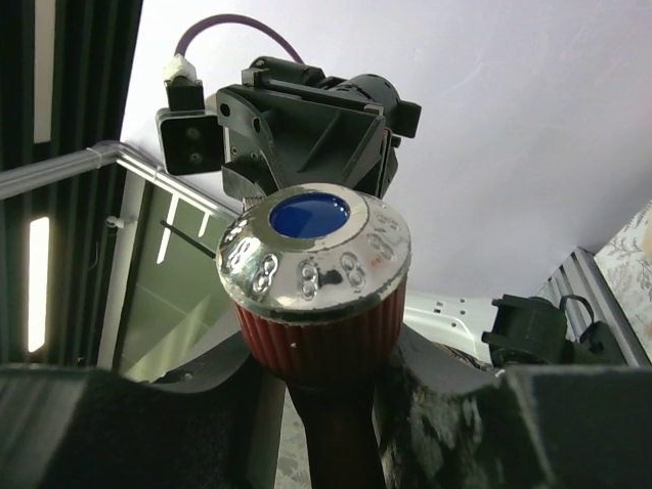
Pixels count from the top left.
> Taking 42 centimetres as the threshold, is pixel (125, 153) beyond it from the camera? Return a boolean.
True
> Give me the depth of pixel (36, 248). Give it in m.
2.404 metres.
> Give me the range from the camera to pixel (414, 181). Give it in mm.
728 millimetres.
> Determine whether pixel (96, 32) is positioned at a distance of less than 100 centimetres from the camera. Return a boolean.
False
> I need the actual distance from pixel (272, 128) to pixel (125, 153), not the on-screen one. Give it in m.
0.789 metres.
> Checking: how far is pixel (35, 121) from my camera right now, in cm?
197.0 centimetres.
